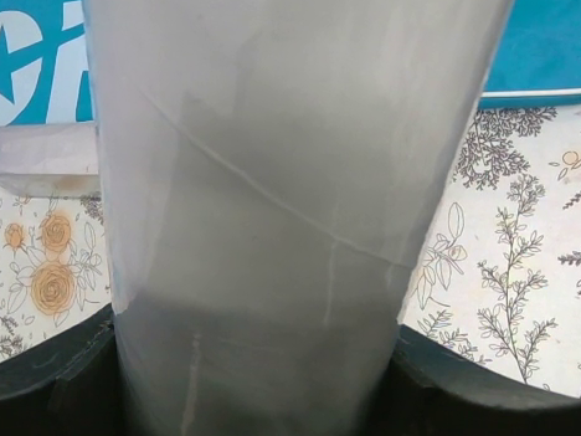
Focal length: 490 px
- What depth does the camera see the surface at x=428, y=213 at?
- Around 7.1 cm
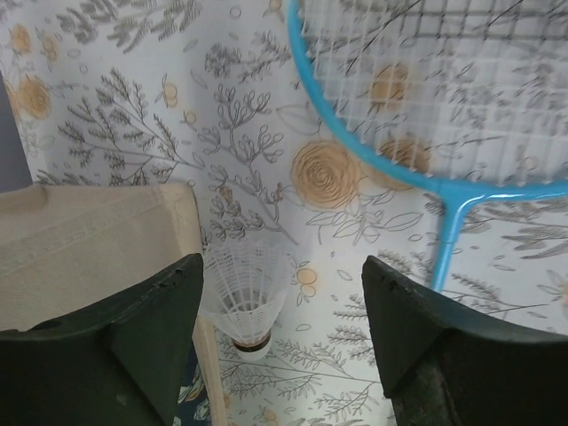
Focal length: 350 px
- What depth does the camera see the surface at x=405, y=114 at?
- Around 16.9 cm
